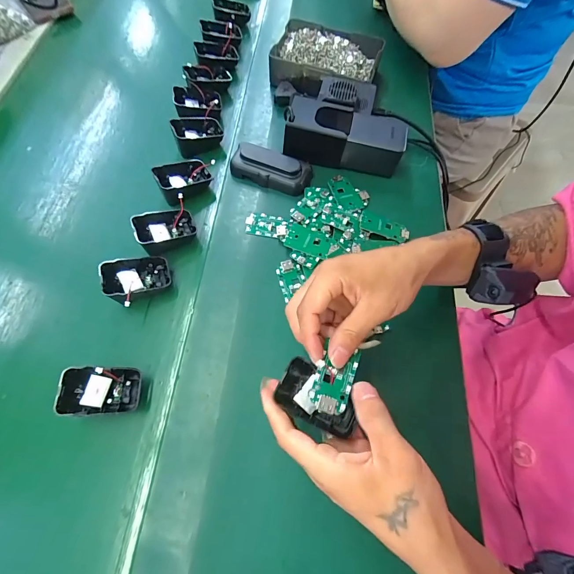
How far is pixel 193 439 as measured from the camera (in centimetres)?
30.0

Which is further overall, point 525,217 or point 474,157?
point 474,157

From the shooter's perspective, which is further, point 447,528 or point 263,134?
point 263,134

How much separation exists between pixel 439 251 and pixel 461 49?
0.40 meters

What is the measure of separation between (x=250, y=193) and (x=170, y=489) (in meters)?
0.34

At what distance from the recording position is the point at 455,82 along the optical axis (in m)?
0.58

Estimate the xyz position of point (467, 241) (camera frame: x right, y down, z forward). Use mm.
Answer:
(166, -42, 296)

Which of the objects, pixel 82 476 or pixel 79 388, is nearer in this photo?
pixel 79 388

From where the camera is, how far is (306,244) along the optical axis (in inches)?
15.26

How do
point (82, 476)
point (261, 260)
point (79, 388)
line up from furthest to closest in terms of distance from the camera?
point (82, 476) > point (261, 260) > point (79, 388)

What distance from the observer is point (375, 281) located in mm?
258

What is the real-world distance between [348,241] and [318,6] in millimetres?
640

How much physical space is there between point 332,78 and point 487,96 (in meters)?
0.33

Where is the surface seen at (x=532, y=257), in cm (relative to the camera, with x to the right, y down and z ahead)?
(24.8, -3.0, 32.5)

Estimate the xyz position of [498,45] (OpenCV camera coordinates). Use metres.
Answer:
(0.341, -0.389, 0.518)

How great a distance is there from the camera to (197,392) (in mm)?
320

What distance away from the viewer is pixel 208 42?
53.8cm

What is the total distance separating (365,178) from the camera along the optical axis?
0.45 m

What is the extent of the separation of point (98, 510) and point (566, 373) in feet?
3.39

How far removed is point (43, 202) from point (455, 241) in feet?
1.69

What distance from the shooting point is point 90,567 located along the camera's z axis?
2.468ft

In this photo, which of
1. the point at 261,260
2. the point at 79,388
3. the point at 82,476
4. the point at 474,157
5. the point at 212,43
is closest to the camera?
the point at 79,388

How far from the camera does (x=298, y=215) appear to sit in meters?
0.40
